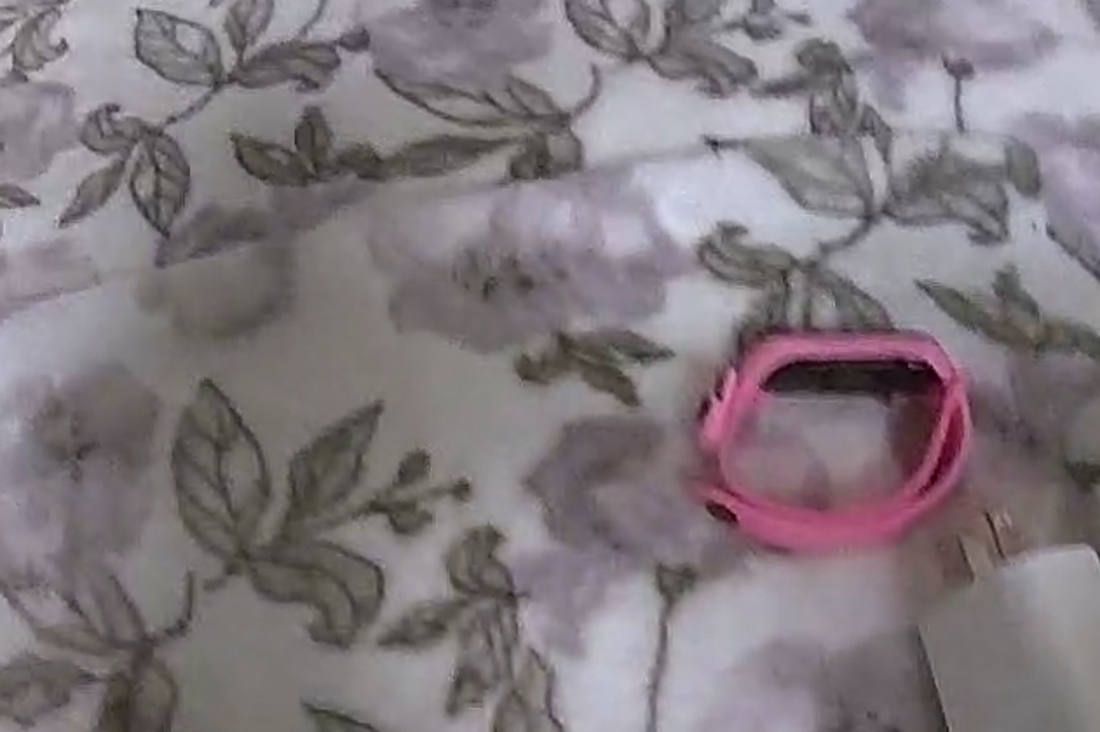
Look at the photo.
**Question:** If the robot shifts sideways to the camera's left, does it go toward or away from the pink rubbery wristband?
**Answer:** away from

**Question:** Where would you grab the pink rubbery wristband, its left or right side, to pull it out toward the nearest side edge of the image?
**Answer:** right

